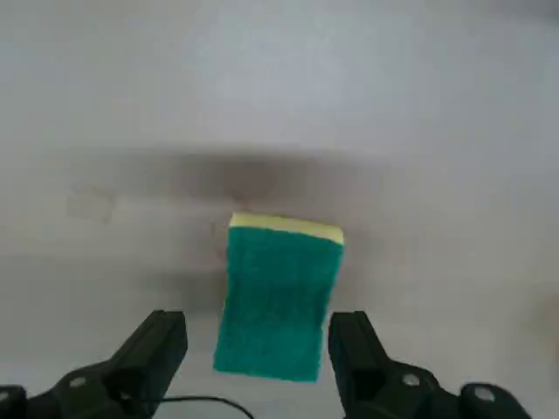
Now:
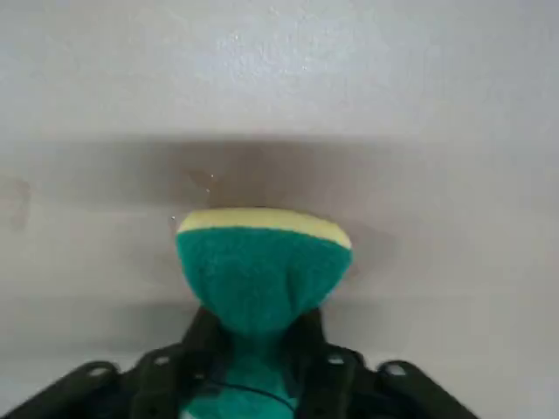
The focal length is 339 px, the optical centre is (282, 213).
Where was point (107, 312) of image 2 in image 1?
[163, 284]
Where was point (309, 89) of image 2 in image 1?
[317, 126]
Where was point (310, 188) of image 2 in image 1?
[316, 196]
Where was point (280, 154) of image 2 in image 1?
[295, 172]
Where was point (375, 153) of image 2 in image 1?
[363, 172]
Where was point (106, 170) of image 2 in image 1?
[170, 180]
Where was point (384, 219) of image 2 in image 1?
[370, 220]
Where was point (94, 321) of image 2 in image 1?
[153, 291]
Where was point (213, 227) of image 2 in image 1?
[249, 222]
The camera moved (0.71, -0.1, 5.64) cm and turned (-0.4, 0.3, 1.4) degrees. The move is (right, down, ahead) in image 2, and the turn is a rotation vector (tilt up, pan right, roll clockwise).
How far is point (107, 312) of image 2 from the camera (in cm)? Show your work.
Same point in image 1: (163, 284)
Lens distortion: small
Corrected for the turn = (163, 284) rotated by (0.4, -0.3, -1.4) degrees = (163, 285)
Shift in x = 163 − 107 = 56 px
Pixels from centre = 163 − 282 = -119 px
Depth = (focal length × move right − pixels from centre × move ahead) ÷ shift = (339 × 0.71 − (-119) × 5.64) ÷ 56 = (240.69 − (-671.16)) ÷ 56 = 911.85 ÷ 56 = 16.3 cm
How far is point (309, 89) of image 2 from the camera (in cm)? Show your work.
Same point in image 1: (317, 126)
Lens distortion: small
Corrected for the turn = (317, 126) rotated by (0.4, -0.3, -1.4) degrees = (313, 123)
Shift in y = 123 − 89 = 34 px
Pixels from centre = 123 − 213 = -90 px
Depth = (focal length × move down − pixels from centre × move ahead) ÷ shift = (339 × (-0.1) − (-90) × 5.64) ÷ 34 = (-33.9 − (-507.6)) ÷ 34 = 473.7 ÷ 34 = 13.9 cm
